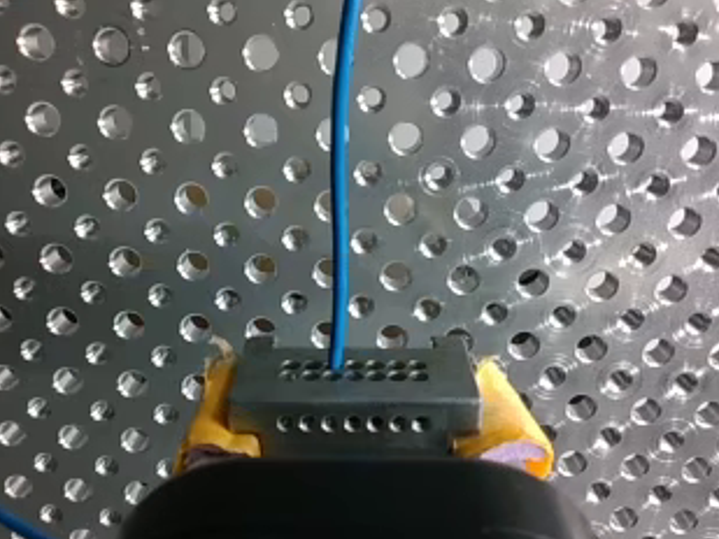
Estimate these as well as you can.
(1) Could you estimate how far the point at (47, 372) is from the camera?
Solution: Close to 21.7cm.
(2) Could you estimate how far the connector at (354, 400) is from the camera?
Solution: Close to 11.6cm.
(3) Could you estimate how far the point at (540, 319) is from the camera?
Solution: Close to 21.2cm.
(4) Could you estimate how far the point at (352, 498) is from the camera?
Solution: Close to 7.7cm.
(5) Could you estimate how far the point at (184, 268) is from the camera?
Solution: Close to 20.8cm.
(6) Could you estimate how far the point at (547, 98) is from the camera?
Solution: Close to 19.3cm.
